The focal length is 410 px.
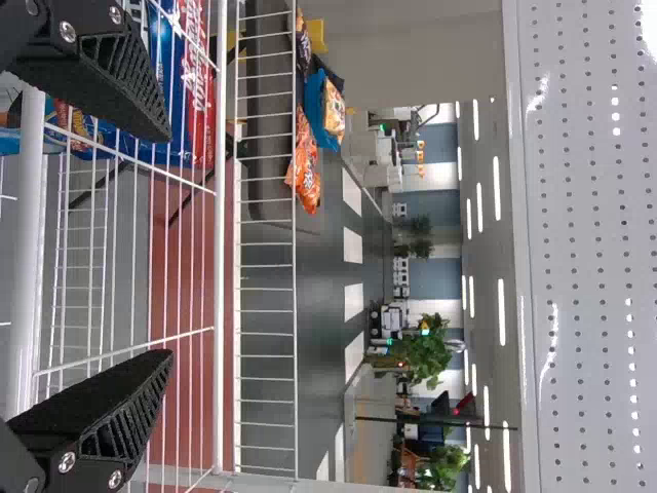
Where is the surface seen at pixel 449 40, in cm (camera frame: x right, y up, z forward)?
(46.9, 82.6, 162.6)

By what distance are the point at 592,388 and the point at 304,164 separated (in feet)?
3.495

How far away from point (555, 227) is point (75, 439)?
1.430ft

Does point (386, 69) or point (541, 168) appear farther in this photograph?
point (386, 69)

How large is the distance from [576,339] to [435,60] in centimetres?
164.2

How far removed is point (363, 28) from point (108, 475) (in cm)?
173.9

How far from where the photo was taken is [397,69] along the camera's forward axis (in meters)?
1.829

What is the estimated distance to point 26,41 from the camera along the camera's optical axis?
0.094 meters

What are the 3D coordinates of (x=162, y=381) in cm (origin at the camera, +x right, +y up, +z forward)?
(-5.7, -4.6, 13.5)

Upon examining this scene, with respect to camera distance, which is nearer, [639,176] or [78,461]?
[78,461]

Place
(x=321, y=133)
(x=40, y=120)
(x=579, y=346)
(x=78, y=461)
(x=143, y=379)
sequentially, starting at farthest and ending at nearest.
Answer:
(x=321, y=133) > (x=579, y=346) > (x=40, y=120) > (x=143, y=379) > (x=78, y=461)

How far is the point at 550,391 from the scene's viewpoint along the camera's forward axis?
15.75 inches

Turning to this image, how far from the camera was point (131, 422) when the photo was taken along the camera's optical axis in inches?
4.30

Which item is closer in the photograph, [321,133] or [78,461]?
[78,461]

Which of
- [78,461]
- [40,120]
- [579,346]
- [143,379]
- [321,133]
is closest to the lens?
[78,461]

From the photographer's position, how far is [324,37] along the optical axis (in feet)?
5.365

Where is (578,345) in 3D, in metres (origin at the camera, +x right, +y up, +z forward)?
(0.244, -0.101, 0.399)

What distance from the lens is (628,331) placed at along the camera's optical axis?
392mm

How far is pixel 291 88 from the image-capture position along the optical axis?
1.350 meters

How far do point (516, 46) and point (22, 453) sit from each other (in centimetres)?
51.0

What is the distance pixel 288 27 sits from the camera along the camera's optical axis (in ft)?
4.300

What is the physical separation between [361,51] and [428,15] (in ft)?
1.024

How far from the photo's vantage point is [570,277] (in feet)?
1.332
